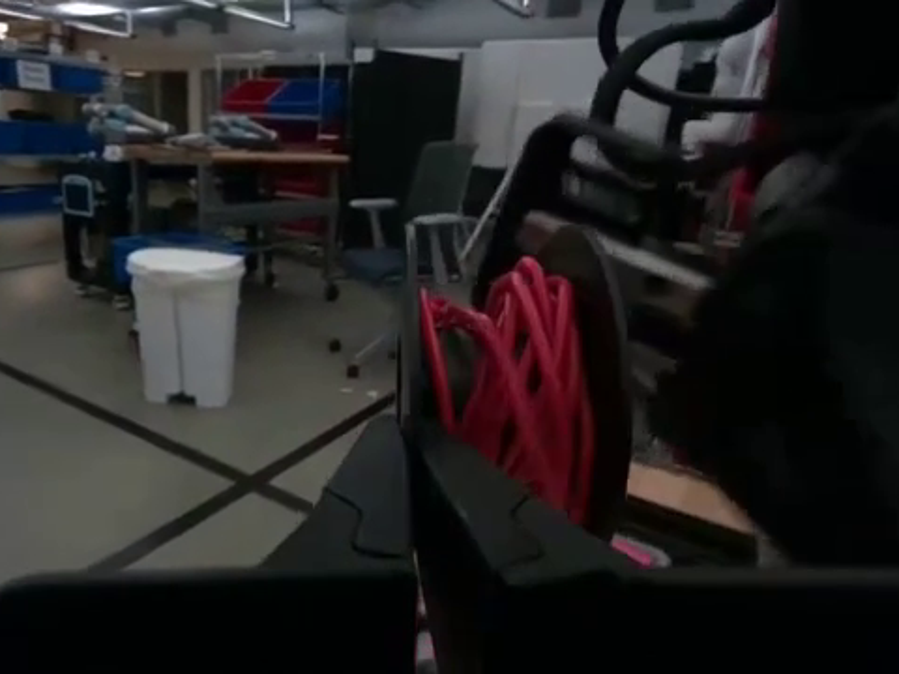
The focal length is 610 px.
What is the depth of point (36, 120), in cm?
476.3
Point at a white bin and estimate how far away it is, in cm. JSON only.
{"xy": [184, 279], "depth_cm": 232.2}
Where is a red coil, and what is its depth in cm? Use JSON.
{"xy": [527, 420], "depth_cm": 10.5}
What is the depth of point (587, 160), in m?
0.147
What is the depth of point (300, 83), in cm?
497.6
